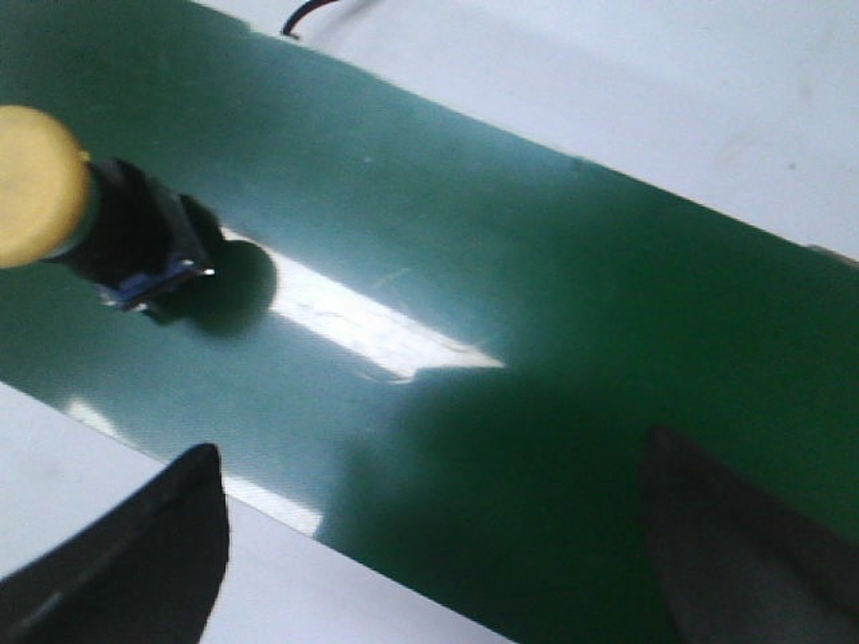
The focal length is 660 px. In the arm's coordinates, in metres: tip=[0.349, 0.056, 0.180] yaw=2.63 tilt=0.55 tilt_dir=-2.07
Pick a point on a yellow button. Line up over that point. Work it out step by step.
Yellow button: at (43, 161)
Where the gripper would land: (442, 464)
Gap right in the picture ~ -0.069 m
Gap up in the picture ~ 0.057 m
Picture right, in the arm's axes = (cos(yaw), sin(yaw)) = (cos(2.63), sin(2.63)) = (-0.872, 0.490)
Picture up, in the arm's axes = (-sin(yaw), cos(yaw)) = (-0.490, -0.872)
Move = gap right * picture right + gap up * picture up = -0.069 * (-0.872, 0.490) + 0.057 * (-0.490, -0.872) = (0.032, -0.084) m
Target = tip + move = (0.349, 0.056) + (0.032, -0.084) = (0.381, -0.028) m
Length of the move = sqrt(0.032**2 + (-0.084)**2) = 0.090 m
Lined up already (within 0.02 m)? 0.090 >= 0.02, so no
